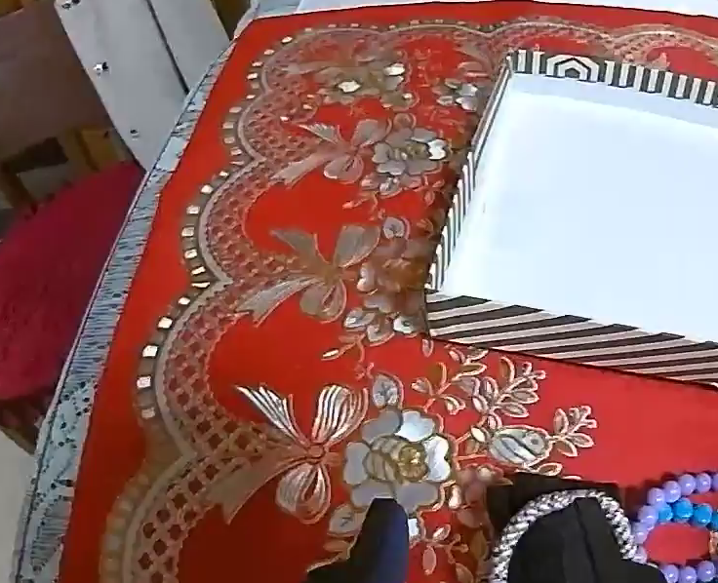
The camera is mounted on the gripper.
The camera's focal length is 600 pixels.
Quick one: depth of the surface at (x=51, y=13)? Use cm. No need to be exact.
79 centimetres.
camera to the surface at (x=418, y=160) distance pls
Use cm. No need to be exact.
38 centimetres.
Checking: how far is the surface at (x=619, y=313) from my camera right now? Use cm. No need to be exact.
28 centimetres.
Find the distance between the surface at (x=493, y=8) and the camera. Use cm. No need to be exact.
50 centimetres.
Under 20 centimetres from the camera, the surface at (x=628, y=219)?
No.
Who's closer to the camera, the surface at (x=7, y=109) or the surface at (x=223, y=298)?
The surface at (x=223, y=298).
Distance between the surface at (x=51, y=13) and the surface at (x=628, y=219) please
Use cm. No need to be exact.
90 centimetres.
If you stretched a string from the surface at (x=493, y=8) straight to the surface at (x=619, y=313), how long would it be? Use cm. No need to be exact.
36 centimetres.
